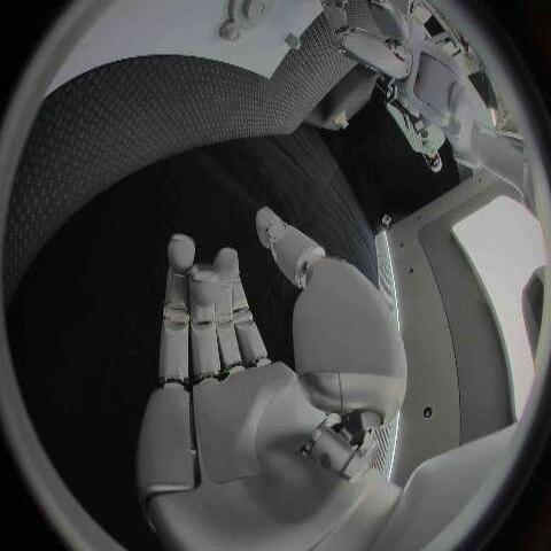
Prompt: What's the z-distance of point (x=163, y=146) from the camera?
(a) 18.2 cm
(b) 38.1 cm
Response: a

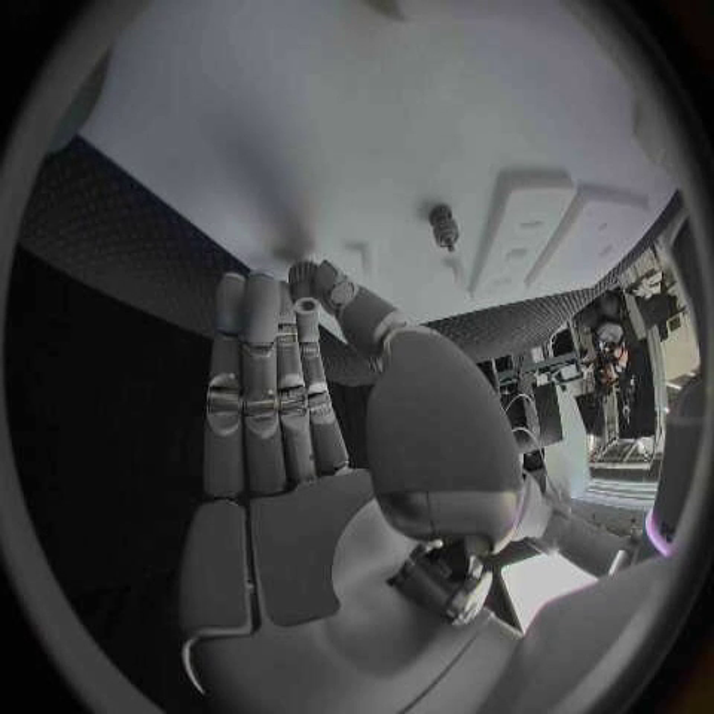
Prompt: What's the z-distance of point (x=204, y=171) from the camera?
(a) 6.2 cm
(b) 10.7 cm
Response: a

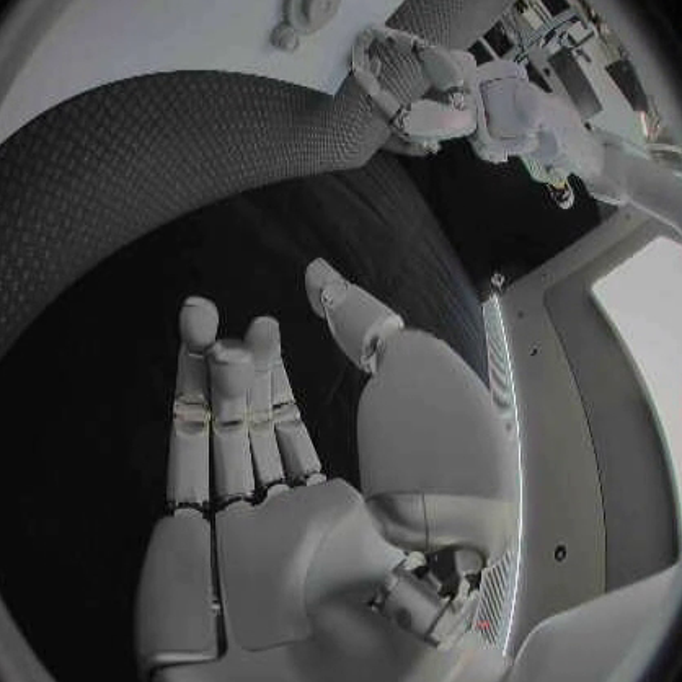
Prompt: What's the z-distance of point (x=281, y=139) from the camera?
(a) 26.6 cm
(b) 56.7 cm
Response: a

